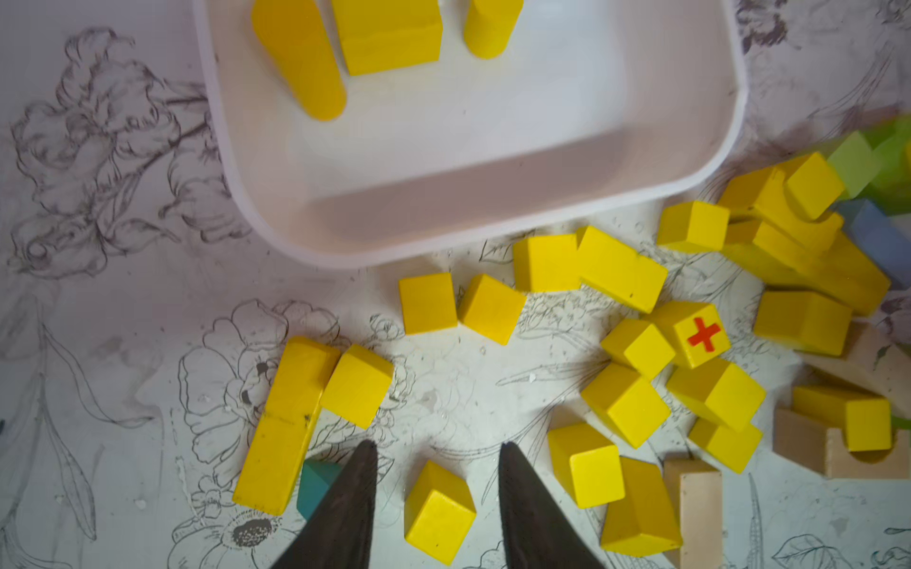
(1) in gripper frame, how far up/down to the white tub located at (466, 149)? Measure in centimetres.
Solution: Up 6.5 centimetres.
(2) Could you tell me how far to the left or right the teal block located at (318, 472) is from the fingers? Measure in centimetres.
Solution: Left 7.2 centimetres.
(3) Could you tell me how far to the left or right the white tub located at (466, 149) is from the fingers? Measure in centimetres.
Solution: Right 1.7 centimetres.
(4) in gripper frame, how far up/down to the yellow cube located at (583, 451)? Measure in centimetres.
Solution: Down 7.6 centimetres.
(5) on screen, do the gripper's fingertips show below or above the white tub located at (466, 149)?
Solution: Below.
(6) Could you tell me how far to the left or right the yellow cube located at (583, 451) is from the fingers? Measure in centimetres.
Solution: Right 8.2 centimetres.
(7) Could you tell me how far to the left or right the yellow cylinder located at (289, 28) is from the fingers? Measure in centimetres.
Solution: Left 6.6 centimetres.
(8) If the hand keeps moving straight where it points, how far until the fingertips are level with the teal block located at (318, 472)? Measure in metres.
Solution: 0.057 metres.
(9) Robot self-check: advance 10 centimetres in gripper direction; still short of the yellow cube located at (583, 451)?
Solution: No.
